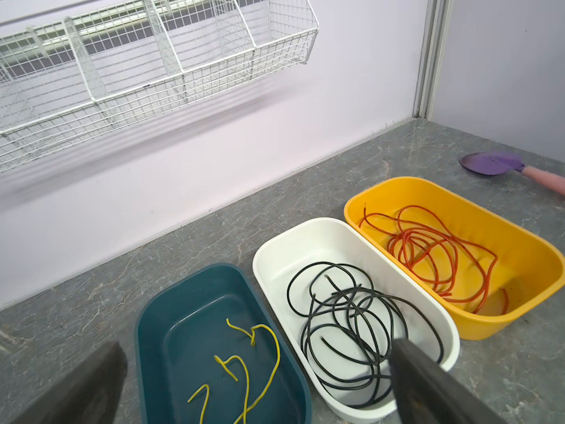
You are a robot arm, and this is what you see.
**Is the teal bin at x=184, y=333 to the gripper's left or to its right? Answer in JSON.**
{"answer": "left"}

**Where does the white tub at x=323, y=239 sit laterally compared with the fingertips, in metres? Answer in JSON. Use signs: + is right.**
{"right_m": 0.128}

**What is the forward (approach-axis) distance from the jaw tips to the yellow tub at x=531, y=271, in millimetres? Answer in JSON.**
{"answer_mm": 204}

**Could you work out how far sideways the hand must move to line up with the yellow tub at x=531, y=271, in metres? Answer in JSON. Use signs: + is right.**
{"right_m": 0.363}

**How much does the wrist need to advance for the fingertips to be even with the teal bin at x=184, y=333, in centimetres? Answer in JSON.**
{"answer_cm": 22.2}

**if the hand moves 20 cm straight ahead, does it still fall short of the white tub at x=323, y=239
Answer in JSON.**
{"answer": true}

